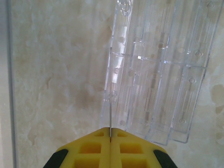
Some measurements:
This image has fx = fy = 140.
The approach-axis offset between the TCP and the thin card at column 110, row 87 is 0.14 m.
